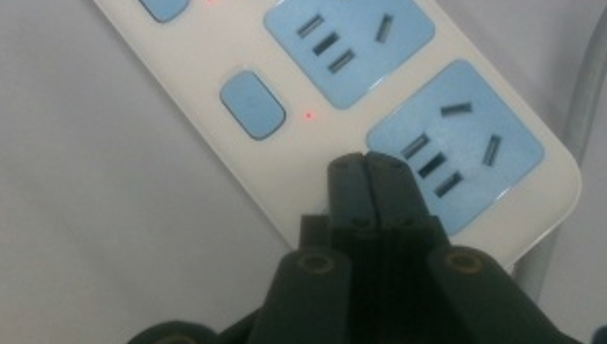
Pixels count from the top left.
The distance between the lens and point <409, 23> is 11.7 cm.
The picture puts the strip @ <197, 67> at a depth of 12.2 cm.
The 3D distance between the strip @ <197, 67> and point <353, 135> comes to 4.6 cm.
